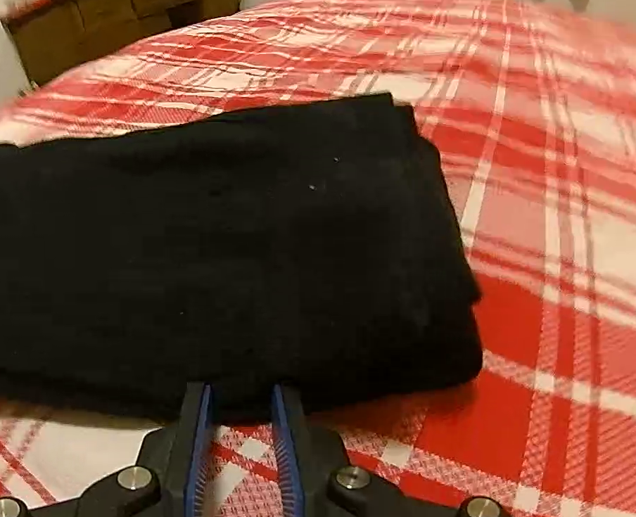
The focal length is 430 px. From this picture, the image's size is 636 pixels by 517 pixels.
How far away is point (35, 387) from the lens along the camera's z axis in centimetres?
11.1

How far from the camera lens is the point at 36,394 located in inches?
4.39

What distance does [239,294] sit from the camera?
0.380 ft

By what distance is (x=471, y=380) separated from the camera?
0.11m

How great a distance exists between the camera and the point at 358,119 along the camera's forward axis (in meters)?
0.17

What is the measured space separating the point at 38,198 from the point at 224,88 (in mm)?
227

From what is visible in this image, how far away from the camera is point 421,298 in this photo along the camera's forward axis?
104mm

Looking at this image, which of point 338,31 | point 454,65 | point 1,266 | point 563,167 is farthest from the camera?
point 338,31

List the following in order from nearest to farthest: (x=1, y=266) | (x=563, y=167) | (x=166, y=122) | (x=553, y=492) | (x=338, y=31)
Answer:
(x=553, y=492) → (x=1, y=266) → (x=563, y=167) → (x=166, y=122) → (x=338, y=31)

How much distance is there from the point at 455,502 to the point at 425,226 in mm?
74

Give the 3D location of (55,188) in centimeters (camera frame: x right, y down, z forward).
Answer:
(-11.4, -3.2, 16.3)

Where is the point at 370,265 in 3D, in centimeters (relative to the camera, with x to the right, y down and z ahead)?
(1.4, 0.2, 11.1)

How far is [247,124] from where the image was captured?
176 mm

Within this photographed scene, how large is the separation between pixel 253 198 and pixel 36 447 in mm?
112

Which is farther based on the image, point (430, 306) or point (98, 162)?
point (98, 162)

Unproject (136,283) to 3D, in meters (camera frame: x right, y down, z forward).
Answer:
(-0.055, 0.007, 0.123)

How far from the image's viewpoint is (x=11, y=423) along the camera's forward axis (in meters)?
0.11

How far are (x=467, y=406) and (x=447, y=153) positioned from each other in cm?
15.0

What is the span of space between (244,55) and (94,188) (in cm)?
33.1

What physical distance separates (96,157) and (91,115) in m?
0.19

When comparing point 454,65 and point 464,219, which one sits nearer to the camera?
point 464,219

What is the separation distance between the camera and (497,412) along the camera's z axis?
0.361ft

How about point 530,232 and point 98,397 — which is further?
point 530,232
